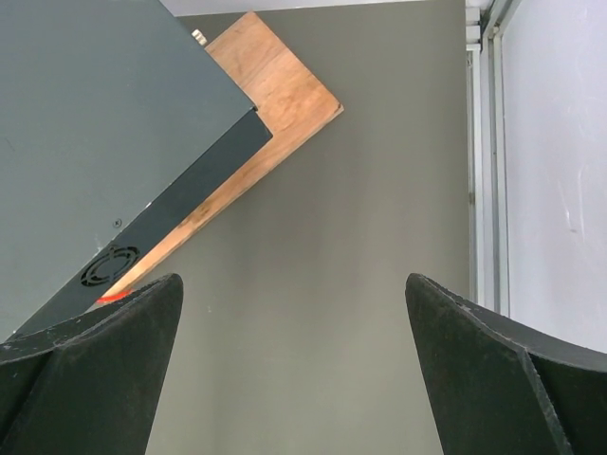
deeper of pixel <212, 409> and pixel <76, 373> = pixel <212, 409>
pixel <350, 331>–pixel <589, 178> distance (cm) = 30.3
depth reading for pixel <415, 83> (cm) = 51.7
